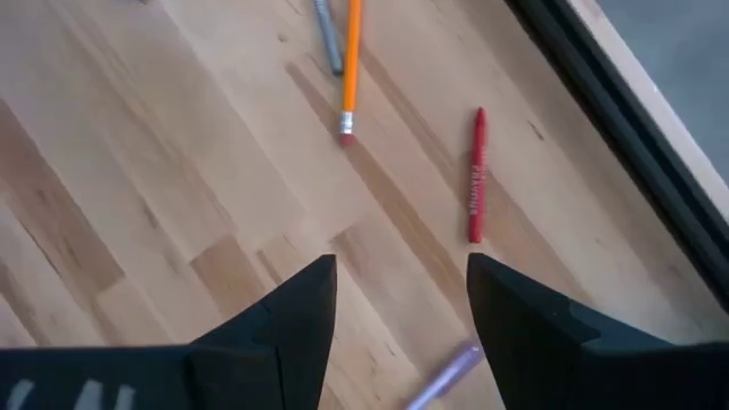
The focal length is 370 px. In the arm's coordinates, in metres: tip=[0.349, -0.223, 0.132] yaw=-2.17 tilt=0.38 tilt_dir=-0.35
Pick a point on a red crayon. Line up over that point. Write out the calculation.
Red crayon: at (475, 177)
Spot straight below the gripper: (408, 233)
Offset right in the image ≈ 0.043 m
Offset up in the image ≈ 0.038 m
Image right, in the arm's axes = (cos(yaw), sin(yaw)) = (cos(-2.17), sin(-2.17)) = (-0.564, -0.826)
Image up, in the arm's axes = (-sin(yaw), cos(yaw)) = (0.826, -0.564)
Move = offset right · image right + offset up · image up = 0.043 · (-0.564, -0.826) + 0.038 · (0.826, -0.564) = (0.007, -0.057) m
Goal = tip + move = (0.349, -0.223) + (0.007, -0.057) = (0.356, -0.280) m
Distance to move = √(0.007² + (-0.057)²) = 0.057 m
Already lined up (within 0.02 m)? 0.057 ≥ 0.02, so no
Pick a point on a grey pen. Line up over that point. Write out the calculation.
Grey pen: at (328, 41)
Spot straight below the gripper: (408, 233)
Offset right in the image ≈ -0.053 m
Offset up in the image ≈ 0.127 m
Image right, in the arm's axes = (cos(yaw), sin(yaw)) = (cos(-2.17), sin(-2.17)) = (-0.564, -0.826)
Image up, in the arm's axes = (-sin(yaw), cos(yaw)) = (0.826, -0.564)
Move = offset right · image right + offset up · image up = -0.053 · (-0.564, -0.826) + 0.127 · (0.826, -0.564) = (0.135, -0.028) m
Goal = tip + move = (0.349, -0.223) + (0.135, -0.028) = (0.484, -0.251) m
Distance to move = √(0.135² + (-0.028)²) = 0.138 m
Already lined up (within 0.02 m)? 0.138 ≥ 0.02, so no
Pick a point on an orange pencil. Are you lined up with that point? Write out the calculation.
Orange pencil: at (350, 68)
Spot straight below the gripper: (408, 233)
Offset right in the image ≈ -0.039 m
Offset up in the image ≈ 0.108 m
Image right, in the arm's axes = (cos(yaw), sin(yaw)) = (cos(-2.17), sin(-2.17)) = (-0.564, -0.826)
Image up, in the arm's axes = (-sin(yaw), cos(yaw)) = (0.826, -0.564)
Move = offset right · image right + offset up · image up = -0.039 · (-0.564, -0.826) + 0.108 · (0.826, -0.564) = (0.111, -0.029) m
Goal = tip + move = (0.349, -0.223) + (0.111, -0.029) = (0.460, -0.252) m
Distance to move = √(0.111² + (-0.029)²) = 0.115 m
Lined up (within 0.02 m)? 0.115 ≥ 0.02, so no
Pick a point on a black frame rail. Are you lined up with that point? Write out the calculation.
Black frame rail: at (621, 103)
Spot straight below the gripper: (408, 233)
Offset right in the image ≈ 0.129 m
Offset up in the image ≈ 0.082 m
Image right, in the arm's axes = (cos(yaw), sin(yaw)) = (cos(-2.17), sin(-2.17)) = (-0.564, -0.826)
Image up, in the arm's axes = (-sin(yaw), cos(yaw)) = (0.826, -0.564)
Move = offset right · image right + offset up · image up = 0.129 · (-0.564, -0.826) + 0.082 · (0.826, -0.564) = (-0.005, -0.153) m
Goal = tip + move = (0.349, -0.223) + (-0.005, -0.153) = (0.344, -0.376) m
Distance to move = √((-0.005)² + (-0.153)²) = 0.153 m
Lined up (within 0.02 m)? 0.153 ≥ 0.02, so no
